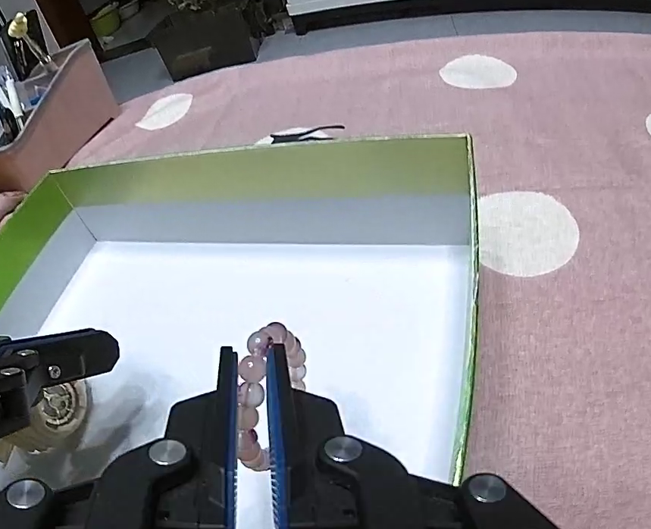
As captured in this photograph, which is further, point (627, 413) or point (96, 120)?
point (96, 120)

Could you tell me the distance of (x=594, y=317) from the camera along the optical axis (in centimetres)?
20.6

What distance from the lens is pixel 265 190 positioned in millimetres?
252

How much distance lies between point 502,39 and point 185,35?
148.0 cm

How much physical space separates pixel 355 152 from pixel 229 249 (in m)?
0.112

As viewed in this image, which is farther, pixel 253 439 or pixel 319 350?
pixel 319 350

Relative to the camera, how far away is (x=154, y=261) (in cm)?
29.9

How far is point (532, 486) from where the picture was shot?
16.3 cm

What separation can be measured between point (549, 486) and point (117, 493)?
16.9cm

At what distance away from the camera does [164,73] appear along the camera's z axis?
179.9 centimetres

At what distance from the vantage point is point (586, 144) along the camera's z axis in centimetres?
29.1

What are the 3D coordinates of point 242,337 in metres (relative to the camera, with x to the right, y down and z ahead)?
(-0.044, 0.039, 0.244)

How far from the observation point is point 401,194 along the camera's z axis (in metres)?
0.234

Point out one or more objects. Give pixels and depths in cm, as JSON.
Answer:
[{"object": "pink dotted cloth", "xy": [640, 279], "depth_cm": 21.2}]

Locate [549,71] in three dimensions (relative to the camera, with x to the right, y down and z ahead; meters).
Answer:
(0.209, -0.168, 0.364)

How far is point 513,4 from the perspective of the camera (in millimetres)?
1480

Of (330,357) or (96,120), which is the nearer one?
(330,357)

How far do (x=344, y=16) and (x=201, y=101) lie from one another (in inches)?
56.45
